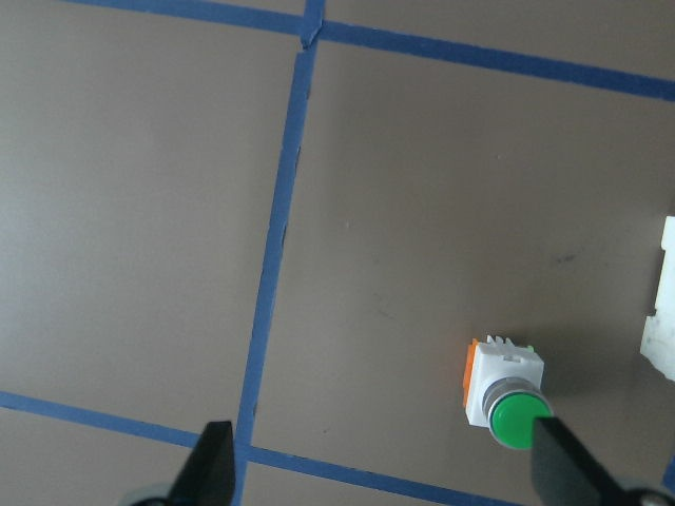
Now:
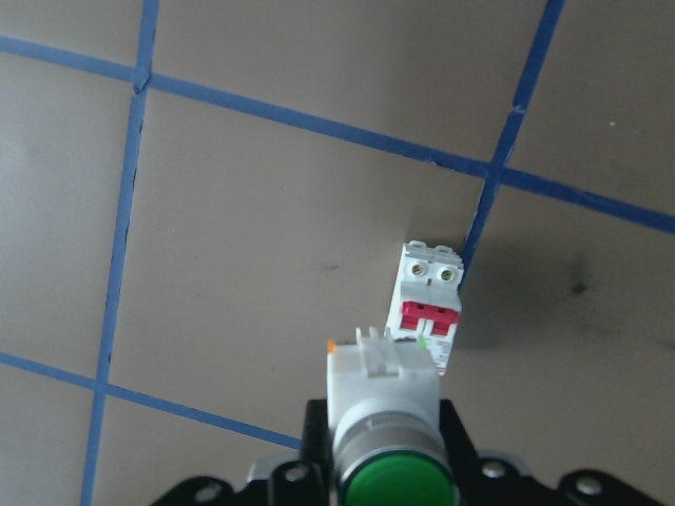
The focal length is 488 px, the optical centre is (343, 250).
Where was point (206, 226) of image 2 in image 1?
[393, 216]
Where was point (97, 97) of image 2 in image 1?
[251, 58]
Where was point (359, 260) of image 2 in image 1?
[603, 245]
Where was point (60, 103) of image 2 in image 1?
[201, 71]
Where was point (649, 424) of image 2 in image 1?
out of view
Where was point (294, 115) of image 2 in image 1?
[515, 58]
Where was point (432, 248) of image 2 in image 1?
out of view
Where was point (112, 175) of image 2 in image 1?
[267, 159]
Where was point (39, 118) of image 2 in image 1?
[172, 93]
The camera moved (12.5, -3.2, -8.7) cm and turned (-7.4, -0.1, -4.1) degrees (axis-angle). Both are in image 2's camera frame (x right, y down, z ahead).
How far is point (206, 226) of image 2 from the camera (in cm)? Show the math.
Match in image 1: (393, 216)
Lens distortion: small
Without the rotation = (393, 216) rotated by (7.4, 0.1, 4.1) degrees = (399, 156)
Disparity in x = 399 - 206 = 193 px
Pixels from centre = 399 - 343 = 56 px
Depth = (focal length · move right - pixels from centre · move ahead) / disparity = (488 · 12.5 - 56 · (-8.7)) / 193 = (6100 - (-487.2)) / 193 = 6587.2 / 193 = 34.1 cm
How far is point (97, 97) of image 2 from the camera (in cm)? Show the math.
Match in image 1: (251, 58)
Lens distortion: small
Without the rotation = (251, 58) rotated by (7.4, 0.1, 4.1) degrees = (263, -26)
Disparity in x = 263 - 97 = 166 px
Pixels from centre = 263 - 343 = -80 px
Depth = (focal length · move right - pixels from centre · move ahead) / disparity = (488 · 12.5 - (-80) · (-8.7)) / 166 = (6100 - 696) / 166 = 5404 / 166 = 32.6 cm
